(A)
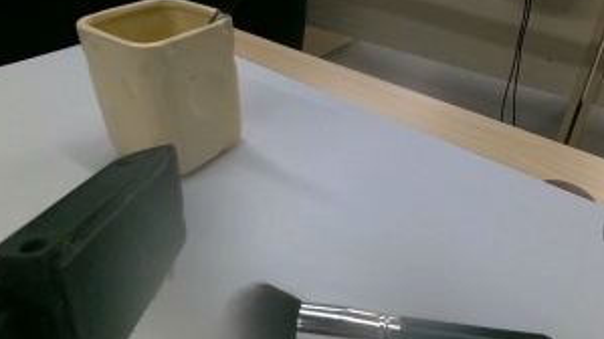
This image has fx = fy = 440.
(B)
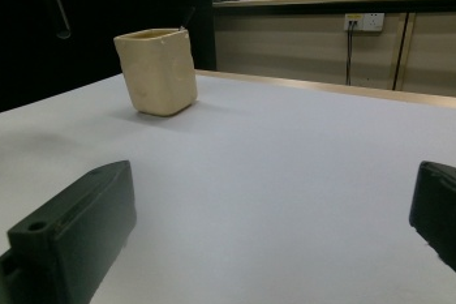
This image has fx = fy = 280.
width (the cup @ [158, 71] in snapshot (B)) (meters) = 0.098
